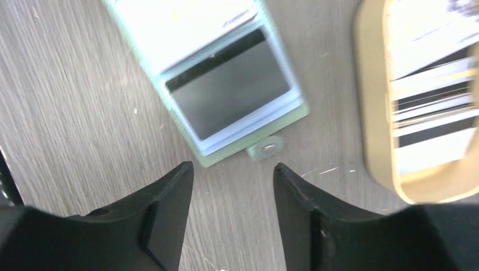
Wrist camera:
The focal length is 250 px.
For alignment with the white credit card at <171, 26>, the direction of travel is left.
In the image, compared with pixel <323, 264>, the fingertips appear higher.
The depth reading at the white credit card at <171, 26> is 175 mm.
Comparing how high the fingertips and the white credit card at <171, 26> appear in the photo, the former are lower.
